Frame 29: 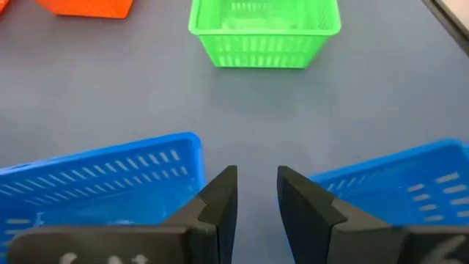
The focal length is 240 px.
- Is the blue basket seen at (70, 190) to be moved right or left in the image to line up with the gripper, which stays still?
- Right.
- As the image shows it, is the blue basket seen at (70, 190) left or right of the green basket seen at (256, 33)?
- Left.
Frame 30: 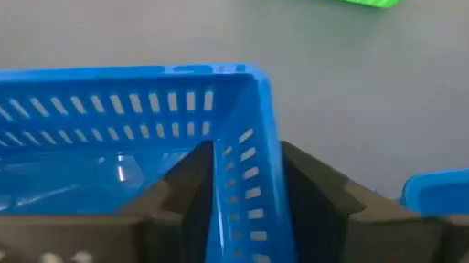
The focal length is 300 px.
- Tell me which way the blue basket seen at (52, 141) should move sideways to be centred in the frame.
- Right.
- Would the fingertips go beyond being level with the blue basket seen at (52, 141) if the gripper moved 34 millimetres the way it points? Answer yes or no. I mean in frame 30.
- Yes.
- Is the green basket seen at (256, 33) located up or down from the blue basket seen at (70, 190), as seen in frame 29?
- Up.
